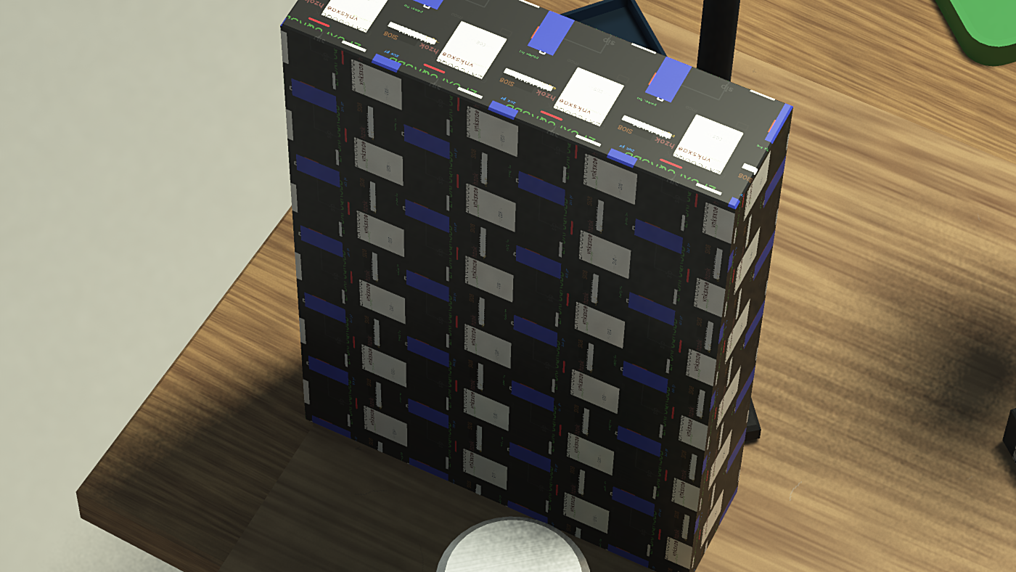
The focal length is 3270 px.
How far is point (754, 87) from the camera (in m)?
1.67
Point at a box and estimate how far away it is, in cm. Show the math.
Pixel: (532, 260)
Opposite edges: (294, 242), (763, 311)
Size in pixels = √((763 − 294)² + (311 − 242)²) = 474 px
Physical size ≈ 20.8 cm
Distance from the camera = focal length × physical size ÷ size in pixels = 3270 × 20.8 ÷ 474 = 143.5 cm
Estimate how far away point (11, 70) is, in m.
2.66
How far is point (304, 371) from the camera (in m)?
1.52
